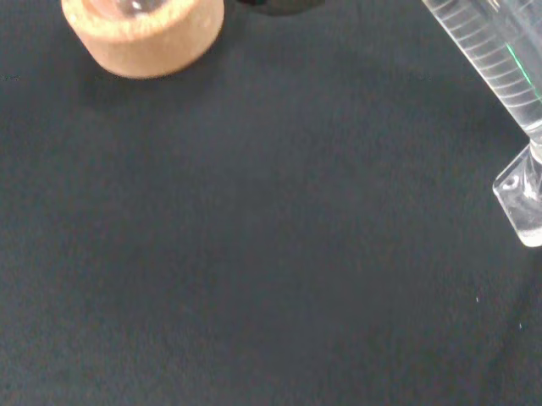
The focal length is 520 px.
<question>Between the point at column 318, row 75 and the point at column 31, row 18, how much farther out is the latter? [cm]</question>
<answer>About 4.5cm</answer>
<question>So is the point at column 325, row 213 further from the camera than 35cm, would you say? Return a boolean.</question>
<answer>False</answer>
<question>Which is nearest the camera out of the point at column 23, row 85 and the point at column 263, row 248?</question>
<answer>The point at column 263, row 248</answer>
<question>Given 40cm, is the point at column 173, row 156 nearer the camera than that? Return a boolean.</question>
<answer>True</answer>
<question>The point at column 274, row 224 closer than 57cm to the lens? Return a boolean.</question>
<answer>True</answer>
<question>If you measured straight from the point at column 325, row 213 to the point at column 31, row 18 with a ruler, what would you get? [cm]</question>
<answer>About 21.4cm</answer>
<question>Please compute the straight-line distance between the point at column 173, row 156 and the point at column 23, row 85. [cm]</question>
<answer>About 10.2cm</answer>
